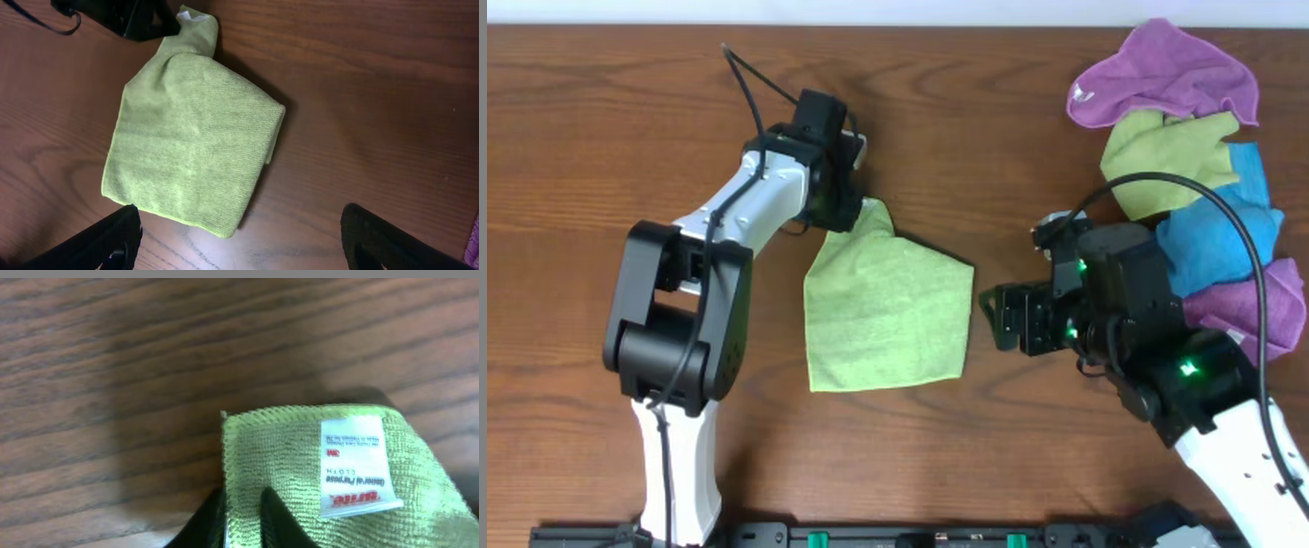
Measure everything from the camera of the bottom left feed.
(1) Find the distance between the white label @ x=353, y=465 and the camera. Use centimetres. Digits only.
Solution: 9.0
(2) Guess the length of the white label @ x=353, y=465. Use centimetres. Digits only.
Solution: 3.7
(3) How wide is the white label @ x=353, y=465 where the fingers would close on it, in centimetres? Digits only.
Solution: 2.5
